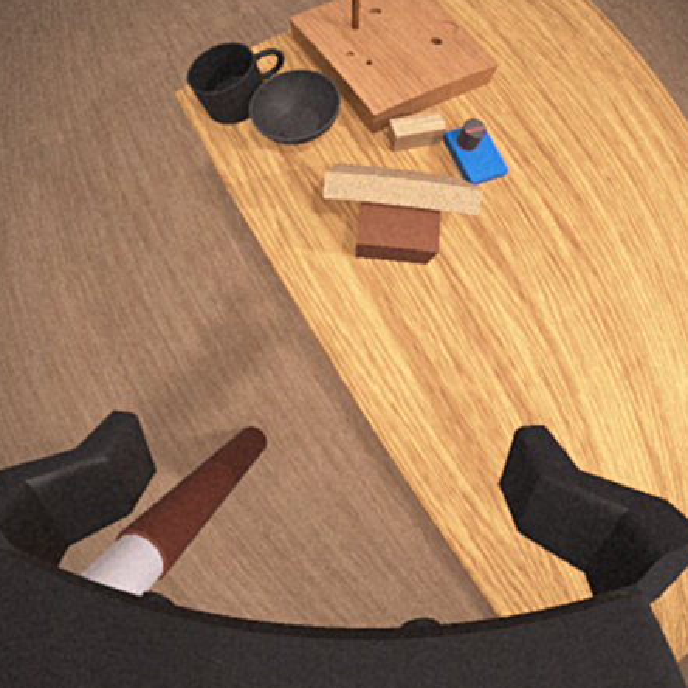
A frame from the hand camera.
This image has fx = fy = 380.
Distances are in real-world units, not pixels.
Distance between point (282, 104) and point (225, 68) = 0.107 metres
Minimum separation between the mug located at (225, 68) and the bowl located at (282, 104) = 0.007 metres
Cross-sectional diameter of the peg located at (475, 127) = 0.028 metres
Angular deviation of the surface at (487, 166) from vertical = 89 degrees
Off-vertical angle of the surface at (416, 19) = 90 degrees
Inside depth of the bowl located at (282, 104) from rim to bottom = 0.046 metres
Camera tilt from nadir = 2 degrees
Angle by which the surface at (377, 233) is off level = 0 degrees
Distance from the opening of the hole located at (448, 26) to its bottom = 0.003 metres
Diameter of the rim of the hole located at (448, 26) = 0.026 metres
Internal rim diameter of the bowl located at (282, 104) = 0.104 metres
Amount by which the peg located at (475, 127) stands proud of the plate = 0.037 metres
